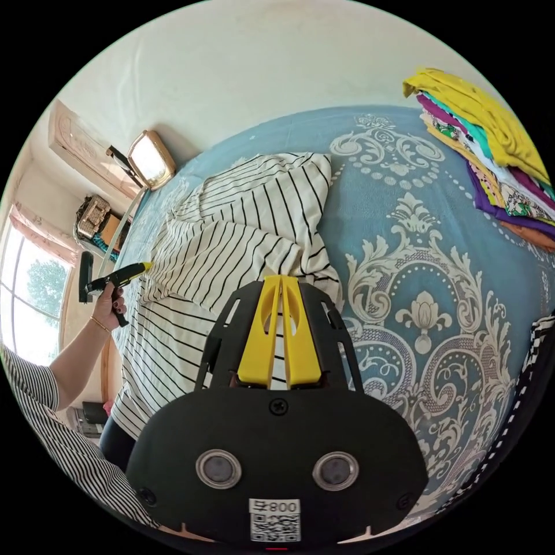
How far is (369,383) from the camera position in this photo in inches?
5.44

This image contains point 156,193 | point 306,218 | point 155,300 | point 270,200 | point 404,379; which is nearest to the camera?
point 404,379

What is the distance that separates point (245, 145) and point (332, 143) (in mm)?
352

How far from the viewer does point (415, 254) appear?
0.155 metres

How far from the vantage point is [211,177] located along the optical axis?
0.473 meters

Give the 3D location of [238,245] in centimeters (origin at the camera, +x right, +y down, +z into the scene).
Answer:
(-6.5, -6.4, 27.0)

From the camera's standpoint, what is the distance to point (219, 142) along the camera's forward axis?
63.7 cm

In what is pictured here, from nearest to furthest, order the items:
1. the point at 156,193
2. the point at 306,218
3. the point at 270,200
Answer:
the point at 306,218, the point at 270,200, the point at 156,193

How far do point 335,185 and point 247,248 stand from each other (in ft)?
0.618

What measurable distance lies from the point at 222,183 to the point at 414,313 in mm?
541

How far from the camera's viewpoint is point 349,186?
233mm

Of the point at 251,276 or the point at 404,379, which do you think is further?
the point at 251,276

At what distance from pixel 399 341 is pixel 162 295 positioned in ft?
1.499

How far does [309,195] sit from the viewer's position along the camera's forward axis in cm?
24.0

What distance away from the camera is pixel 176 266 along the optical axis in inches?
13.75

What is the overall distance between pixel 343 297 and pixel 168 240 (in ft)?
1.704

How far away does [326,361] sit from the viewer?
0.211 feet

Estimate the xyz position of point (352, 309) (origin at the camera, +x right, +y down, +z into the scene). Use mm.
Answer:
(88, 31, 173)

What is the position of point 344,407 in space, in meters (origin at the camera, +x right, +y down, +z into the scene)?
(0.023, 0.043, 0.043)

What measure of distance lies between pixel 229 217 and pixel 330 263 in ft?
0.778

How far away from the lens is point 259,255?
0.240m

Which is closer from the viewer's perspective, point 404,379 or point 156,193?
point 404,379
